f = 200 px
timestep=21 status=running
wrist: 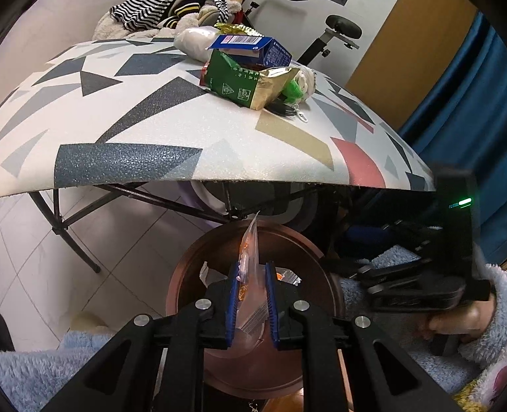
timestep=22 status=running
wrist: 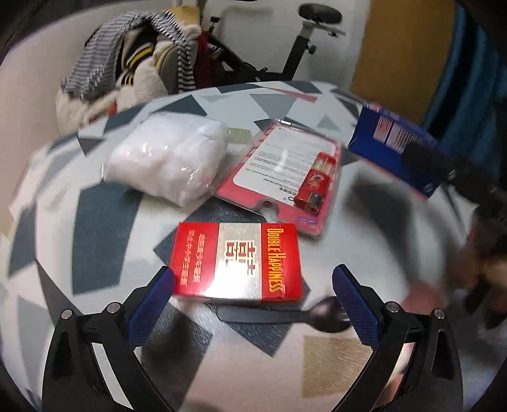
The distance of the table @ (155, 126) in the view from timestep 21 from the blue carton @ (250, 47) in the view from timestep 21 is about 14.4 cm.
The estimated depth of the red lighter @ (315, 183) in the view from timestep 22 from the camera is 17.3 cm.
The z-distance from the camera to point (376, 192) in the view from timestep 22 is 20.4 cm.
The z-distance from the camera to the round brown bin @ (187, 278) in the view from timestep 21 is 24.9 cm.
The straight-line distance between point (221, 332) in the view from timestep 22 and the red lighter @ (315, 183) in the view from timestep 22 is 14.8 cm.
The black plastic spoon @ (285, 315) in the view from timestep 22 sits 12.5 cm from the camera.
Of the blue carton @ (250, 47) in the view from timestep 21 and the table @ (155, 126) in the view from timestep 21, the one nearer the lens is the table.
